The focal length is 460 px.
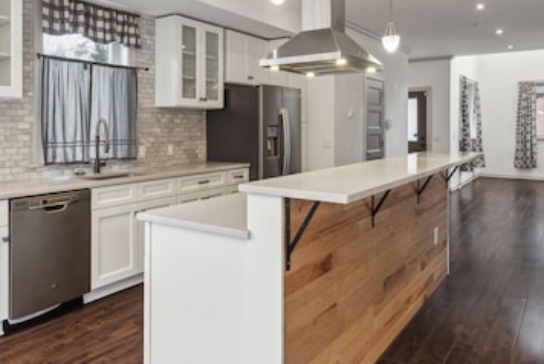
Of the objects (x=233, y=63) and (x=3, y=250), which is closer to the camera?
(x=3, y=250)

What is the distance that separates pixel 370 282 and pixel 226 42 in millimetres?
3221

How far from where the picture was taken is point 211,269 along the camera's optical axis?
1968 millimetres

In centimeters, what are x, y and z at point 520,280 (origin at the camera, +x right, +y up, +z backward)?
(205, -80, -421)

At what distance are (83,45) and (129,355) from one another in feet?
8.24

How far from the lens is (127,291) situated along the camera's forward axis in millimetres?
3657

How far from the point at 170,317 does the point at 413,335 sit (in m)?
1.70

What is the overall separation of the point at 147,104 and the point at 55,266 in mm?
1905

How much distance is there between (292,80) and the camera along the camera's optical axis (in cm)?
577

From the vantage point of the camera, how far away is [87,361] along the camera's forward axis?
2.59m

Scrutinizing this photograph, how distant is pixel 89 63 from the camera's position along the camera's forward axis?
373 centimetres

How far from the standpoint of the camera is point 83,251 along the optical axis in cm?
317

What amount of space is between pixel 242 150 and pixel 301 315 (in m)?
3.04

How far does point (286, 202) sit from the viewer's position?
5.74ft

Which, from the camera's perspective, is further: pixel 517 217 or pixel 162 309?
pixel 517 217

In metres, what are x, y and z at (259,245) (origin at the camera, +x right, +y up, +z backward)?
(-0.06, -0.24, -1.80)

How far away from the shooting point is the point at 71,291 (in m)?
3.13

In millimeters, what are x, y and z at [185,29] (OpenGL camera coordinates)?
(-859, 1504, -4345)

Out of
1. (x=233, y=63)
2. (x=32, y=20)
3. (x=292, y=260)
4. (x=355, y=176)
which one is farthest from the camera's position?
(x=233, y=63)

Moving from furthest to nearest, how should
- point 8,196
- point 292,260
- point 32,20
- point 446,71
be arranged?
point 446,71 > point 32,20 > point 8,196 > point 292,260

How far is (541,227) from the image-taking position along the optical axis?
6.28 metres

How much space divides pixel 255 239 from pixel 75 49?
277 centimetres
